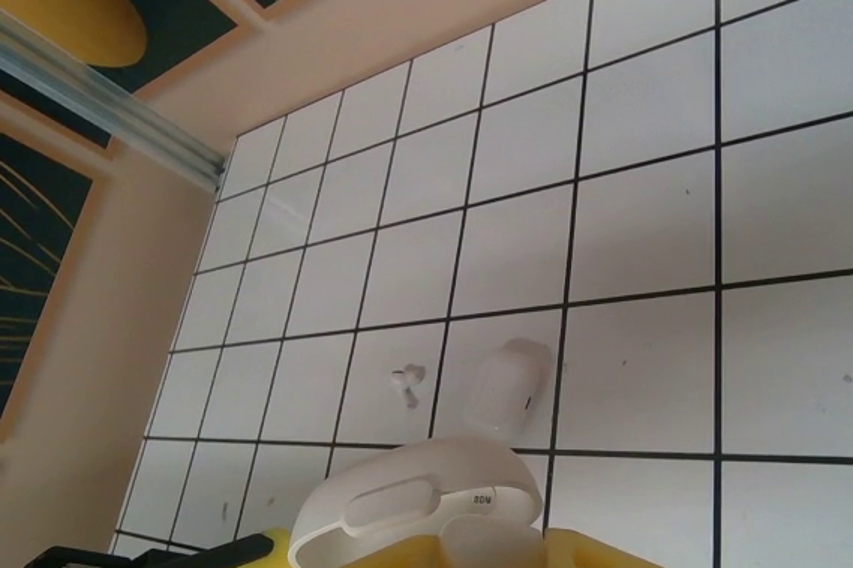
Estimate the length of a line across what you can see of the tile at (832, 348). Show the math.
Actual size: about 9.4 cm
Edges: (832, 279), (832, 454)
Size in the image = 454 - 279 = 175 px
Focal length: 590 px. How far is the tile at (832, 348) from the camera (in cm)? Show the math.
Distance from the camera = focal length * actual size / size in the image = 590 * 9.4 / 175 = 31.7 cm
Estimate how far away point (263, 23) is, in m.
0.594
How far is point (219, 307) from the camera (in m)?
0.656
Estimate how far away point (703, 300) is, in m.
0.350
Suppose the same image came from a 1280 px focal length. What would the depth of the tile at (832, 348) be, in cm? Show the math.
Distance from the camera = focal length * actual size / size in the image = 1280 * 9.4 / 175 = 68.8 cm
